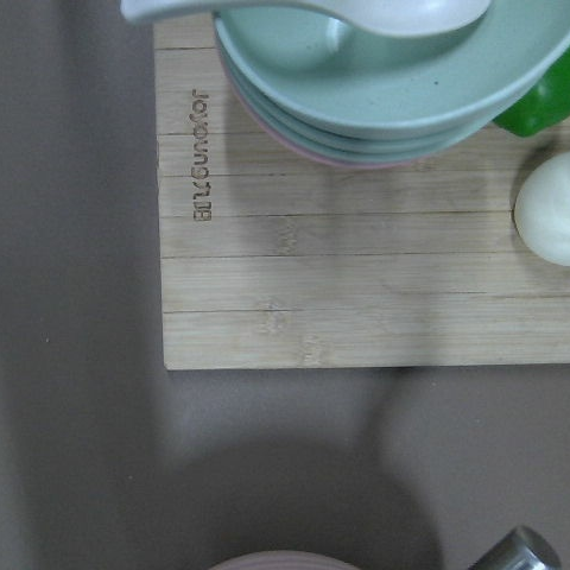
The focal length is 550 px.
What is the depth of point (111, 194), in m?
0.32
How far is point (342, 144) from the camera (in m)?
0.21
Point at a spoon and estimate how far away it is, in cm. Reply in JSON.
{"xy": [401, 18], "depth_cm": 22.8}
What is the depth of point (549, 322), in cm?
31.1
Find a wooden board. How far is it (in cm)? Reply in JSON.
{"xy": [311, 266], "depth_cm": 31.0}
